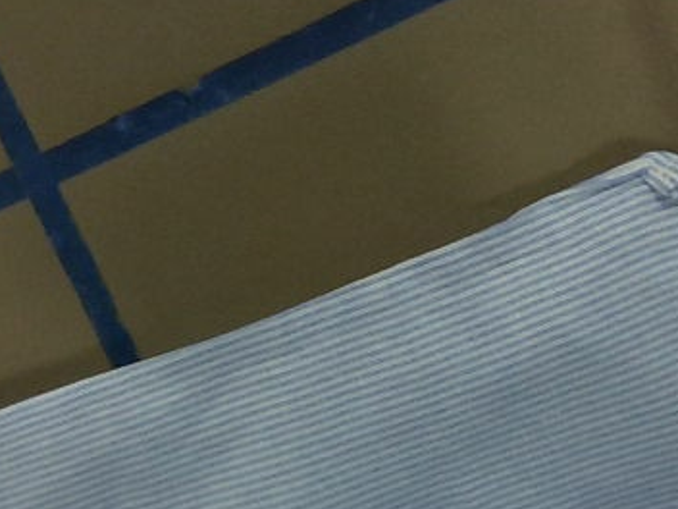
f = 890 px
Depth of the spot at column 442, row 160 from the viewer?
9.4 inches
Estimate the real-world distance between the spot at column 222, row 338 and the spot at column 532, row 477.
3.7 inches
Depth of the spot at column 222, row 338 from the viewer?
9.8 inches
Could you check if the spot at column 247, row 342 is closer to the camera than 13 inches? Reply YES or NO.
YES
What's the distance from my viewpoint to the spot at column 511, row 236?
9.2 inches
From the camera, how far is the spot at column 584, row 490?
9.4 inches
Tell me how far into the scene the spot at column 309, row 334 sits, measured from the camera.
9.7 inches
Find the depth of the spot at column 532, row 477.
9.5 inches
